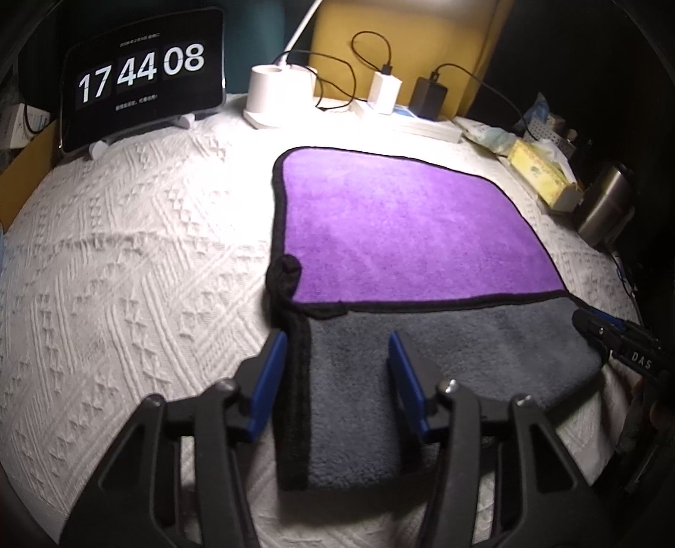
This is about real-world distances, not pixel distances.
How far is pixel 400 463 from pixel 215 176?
24.2 centimetres

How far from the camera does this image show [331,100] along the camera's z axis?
359 mm

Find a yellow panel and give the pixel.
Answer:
(401, 38)

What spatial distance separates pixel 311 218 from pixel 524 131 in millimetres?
575

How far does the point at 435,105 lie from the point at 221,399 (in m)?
0.449

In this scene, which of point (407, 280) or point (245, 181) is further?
point (245, 181)

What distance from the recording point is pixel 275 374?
96 mm

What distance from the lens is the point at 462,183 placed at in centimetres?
27.8

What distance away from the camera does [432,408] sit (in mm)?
68

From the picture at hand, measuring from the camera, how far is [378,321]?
139mm

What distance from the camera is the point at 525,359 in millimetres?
135

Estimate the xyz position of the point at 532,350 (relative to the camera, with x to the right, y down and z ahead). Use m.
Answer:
(0.143, 0.057, 0.142)

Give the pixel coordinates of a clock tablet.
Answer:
(143, 76)

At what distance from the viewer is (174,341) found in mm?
116

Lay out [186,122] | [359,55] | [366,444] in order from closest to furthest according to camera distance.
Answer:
[366,444], [186,122], [359,55]

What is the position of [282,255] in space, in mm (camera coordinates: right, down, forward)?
(-34, -11, 160)

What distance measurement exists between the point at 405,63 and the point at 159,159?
1.255 ft

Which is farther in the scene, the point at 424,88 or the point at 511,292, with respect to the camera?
the point at 424,88

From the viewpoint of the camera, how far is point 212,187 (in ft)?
0.627
